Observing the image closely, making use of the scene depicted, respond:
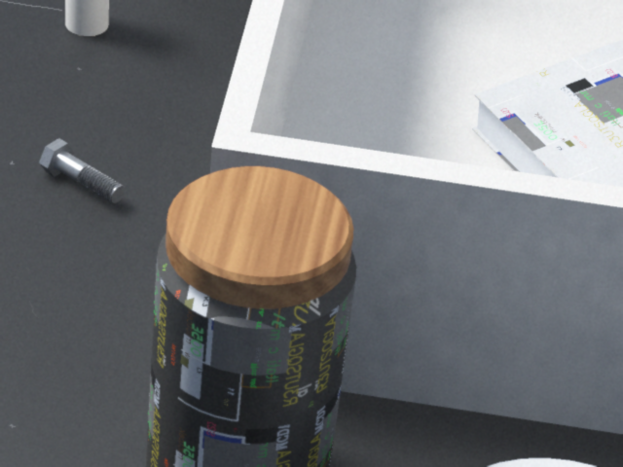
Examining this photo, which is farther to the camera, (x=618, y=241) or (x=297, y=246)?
(x=618, y=241)

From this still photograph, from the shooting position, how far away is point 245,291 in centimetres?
68.9

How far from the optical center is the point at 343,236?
0.71 metres

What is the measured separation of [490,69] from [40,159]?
10.01 inches

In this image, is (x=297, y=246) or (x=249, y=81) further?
(x=249, y=81)

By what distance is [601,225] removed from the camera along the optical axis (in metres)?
0.77

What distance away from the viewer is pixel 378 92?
3.340ft

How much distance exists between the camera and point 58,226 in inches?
36.01

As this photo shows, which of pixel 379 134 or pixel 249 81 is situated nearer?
pixel 249 81

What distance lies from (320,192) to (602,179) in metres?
0.25

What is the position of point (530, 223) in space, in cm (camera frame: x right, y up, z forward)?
(8.7, 0.4, 77.6)

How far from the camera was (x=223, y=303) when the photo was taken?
697mm

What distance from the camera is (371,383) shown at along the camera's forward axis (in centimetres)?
84.0

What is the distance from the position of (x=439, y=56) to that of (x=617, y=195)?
0.29 m

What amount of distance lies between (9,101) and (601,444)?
35.2 centimetres

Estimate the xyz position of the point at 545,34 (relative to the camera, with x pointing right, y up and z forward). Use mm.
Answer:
(129, 109, 1077)

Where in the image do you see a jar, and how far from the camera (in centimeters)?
(250, 322), 69.6 centimeters

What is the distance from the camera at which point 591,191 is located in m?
0.77
